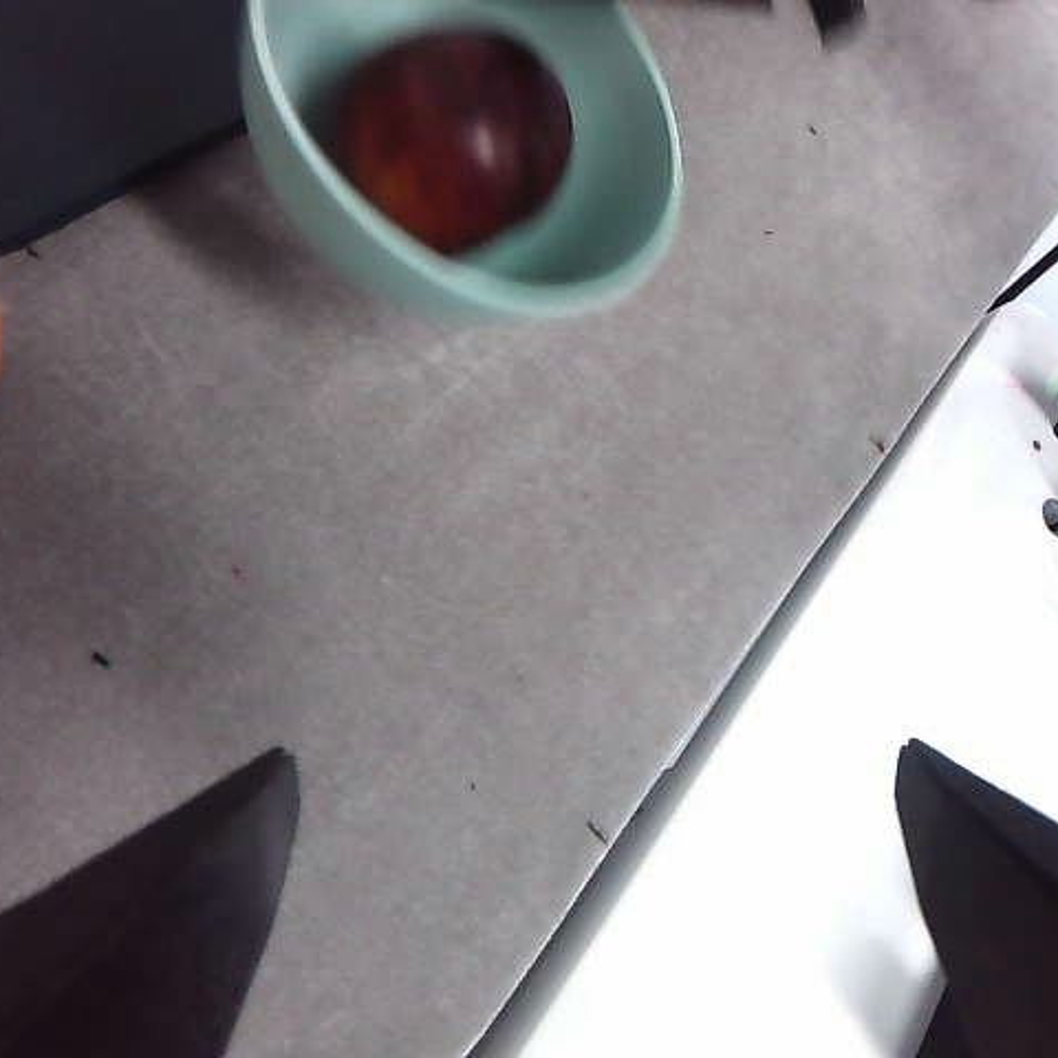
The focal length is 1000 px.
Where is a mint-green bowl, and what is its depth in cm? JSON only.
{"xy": [591, 247], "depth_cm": 30.5}
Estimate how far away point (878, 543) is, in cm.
43.0
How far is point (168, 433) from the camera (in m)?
0.299
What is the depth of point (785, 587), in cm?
39.9
